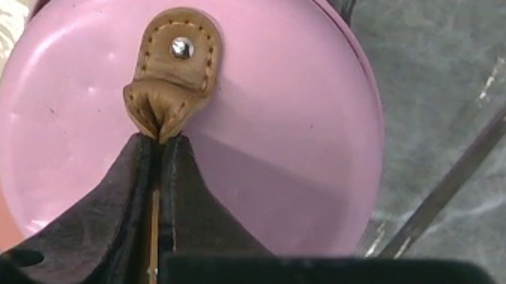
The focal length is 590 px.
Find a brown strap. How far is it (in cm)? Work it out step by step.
Location: (171, 87)
Opposite edges: (137, 62), (212, 88)
Apparent span = sqrt((212 - 137)^2 + (88 - 62)^2) = 79 px
Real span ≈ 2.0 cm
Distance from the camera = focal length * real span / apparent span = 590 * 2.0 / 79 = 14.9 cm
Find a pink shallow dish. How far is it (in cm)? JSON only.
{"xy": [287, 135], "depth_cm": 14.9}
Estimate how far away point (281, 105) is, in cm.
14.7
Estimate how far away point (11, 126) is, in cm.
15.9
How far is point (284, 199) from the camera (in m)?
0.15
